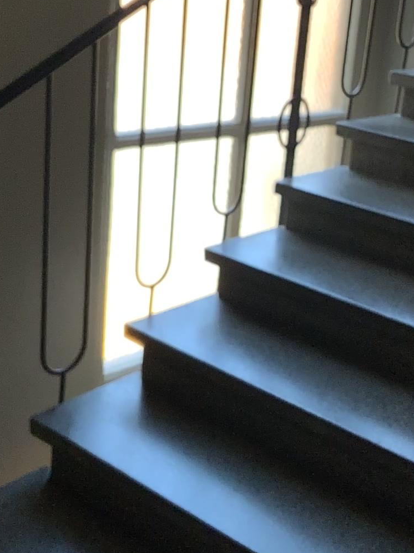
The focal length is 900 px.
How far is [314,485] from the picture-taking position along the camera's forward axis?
6.86 ft

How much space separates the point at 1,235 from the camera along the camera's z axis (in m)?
2.46

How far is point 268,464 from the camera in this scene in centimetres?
216

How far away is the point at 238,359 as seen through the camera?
92.8 inches

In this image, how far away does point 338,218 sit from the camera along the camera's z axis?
8.89 ft

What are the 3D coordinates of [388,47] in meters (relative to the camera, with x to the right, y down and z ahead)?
(0.76, -0.95, 3.66)

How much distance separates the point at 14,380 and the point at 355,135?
1345 mm

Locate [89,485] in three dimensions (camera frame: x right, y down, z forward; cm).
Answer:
(-28, 50, 222)

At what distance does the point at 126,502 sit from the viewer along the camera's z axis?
2164 mm

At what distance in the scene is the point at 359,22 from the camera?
12.0ft

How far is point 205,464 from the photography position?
7.04ft

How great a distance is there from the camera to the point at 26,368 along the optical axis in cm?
267

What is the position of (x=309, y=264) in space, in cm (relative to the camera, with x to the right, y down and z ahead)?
(31, -4, 265)
